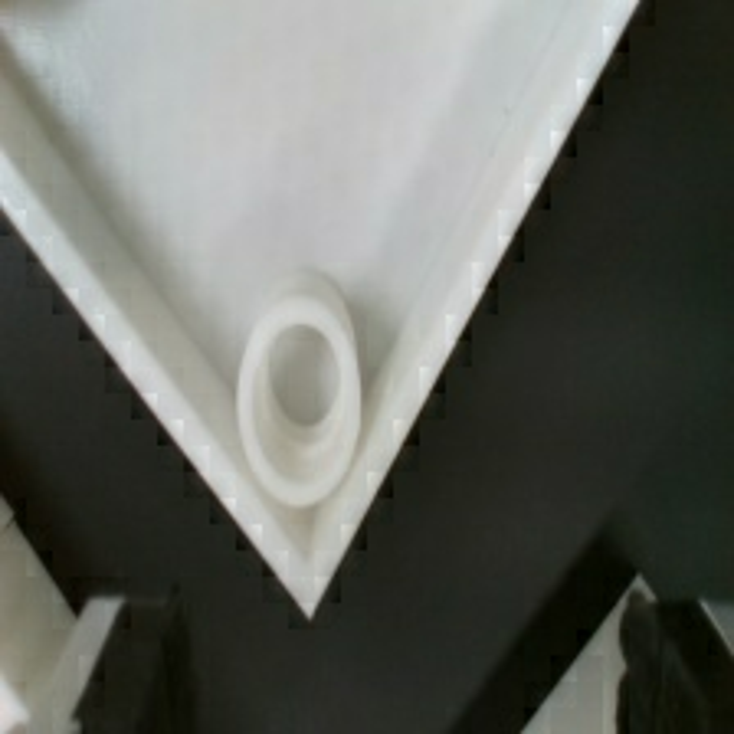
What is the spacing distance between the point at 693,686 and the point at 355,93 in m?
0.119

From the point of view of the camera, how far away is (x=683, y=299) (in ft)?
0.560

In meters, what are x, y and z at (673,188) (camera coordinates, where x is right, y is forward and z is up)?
(0.096, 0.165, 0.031)

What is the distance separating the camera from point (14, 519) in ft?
0.532

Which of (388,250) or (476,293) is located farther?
(388,250)

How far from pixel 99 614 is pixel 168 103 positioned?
9.8 centimetres

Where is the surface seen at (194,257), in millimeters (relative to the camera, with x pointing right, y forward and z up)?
(-53, 156, 18)

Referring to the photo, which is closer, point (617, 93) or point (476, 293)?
point (476, 293)

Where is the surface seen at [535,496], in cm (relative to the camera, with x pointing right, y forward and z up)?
(5.6, 17.6, -2.6)

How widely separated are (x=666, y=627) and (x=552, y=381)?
9.8 centimetres

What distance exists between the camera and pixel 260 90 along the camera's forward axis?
0.151 meters

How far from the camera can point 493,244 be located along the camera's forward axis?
138mm

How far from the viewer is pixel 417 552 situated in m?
0.176

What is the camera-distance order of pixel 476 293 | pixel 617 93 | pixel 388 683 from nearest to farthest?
pixel 476 293
pixel 617 93
pixel 388 683

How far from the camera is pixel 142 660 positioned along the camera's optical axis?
2.76 inches

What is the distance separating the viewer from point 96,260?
13.6 cm

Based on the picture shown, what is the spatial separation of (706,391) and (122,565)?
0.196m

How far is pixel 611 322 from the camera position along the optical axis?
170 millimetres

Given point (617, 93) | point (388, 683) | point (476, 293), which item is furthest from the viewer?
point (388, 683)

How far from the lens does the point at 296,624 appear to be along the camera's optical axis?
17.6 cm

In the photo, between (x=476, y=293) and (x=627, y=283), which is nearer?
(x=476, y=293)

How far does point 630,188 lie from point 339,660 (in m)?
0.130

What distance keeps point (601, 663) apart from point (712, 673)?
0.119 metres
